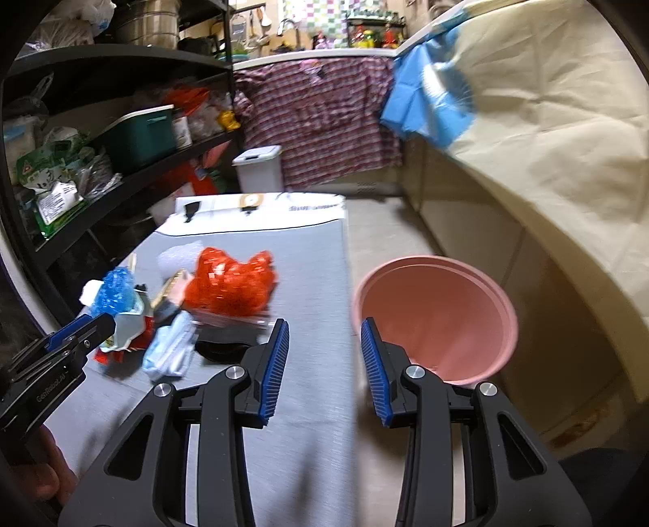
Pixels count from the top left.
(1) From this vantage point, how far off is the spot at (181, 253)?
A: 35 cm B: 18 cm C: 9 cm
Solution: A
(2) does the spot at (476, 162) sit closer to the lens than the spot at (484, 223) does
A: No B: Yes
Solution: B
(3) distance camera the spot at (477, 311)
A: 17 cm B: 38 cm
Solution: B
